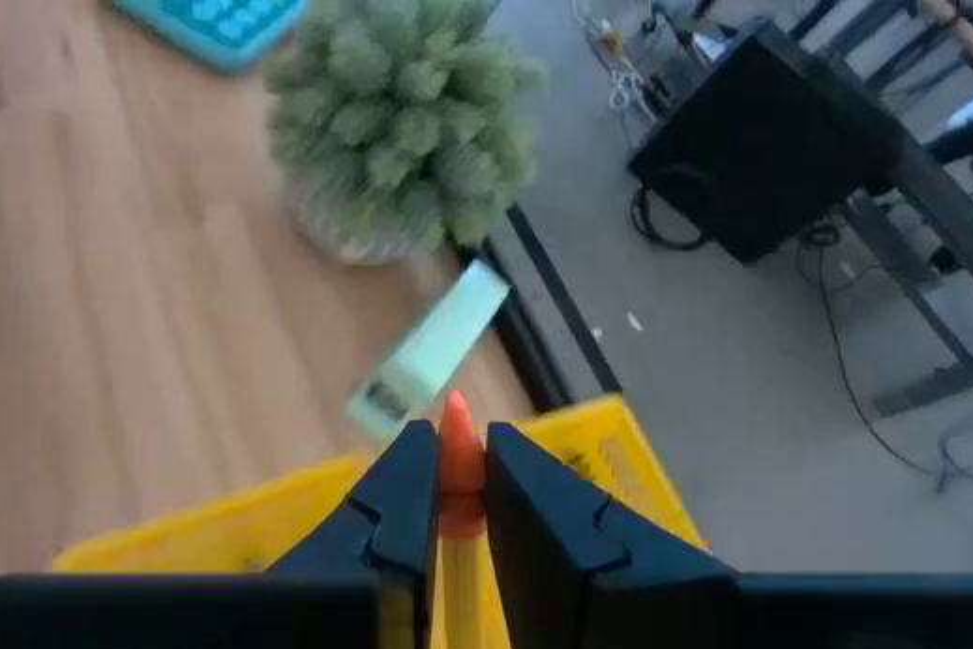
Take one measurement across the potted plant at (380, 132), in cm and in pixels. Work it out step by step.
Physical span: about 12.3 cm
Endpoints: (270, 132), (529, 132)
Span in pixels = 529 - 270 = 259 px
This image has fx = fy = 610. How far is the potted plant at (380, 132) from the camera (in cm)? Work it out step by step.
Distance from the camera = focal length * physical span / span in pixels = 610 * 12.3 / 259 = 29.0 cm
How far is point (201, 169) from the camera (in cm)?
35.3
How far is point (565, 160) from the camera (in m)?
2.066
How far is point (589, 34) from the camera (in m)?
2.661
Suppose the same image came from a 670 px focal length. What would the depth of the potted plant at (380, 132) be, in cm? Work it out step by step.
Distance from the camera = focal length * physical span / span in pixels = 670 * 12.3 / 259 = 31.8 cm
